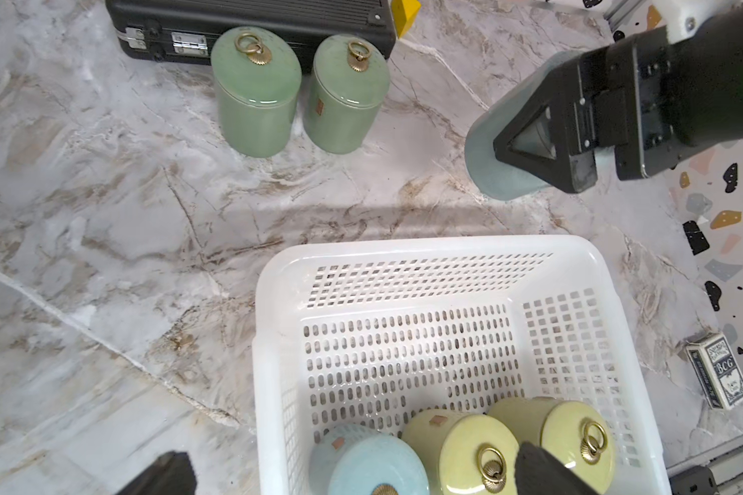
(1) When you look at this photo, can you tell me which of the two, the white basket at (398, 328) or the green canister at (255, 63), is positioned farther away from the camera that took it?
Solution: the white basket
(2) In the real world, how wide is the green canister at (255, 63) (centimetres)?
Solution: ~7 cm
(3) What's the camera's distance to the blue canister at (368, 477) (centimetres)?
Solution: ~24 cm
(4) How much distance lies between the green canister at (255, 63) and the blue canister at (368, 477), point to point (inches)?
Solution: ~13 in
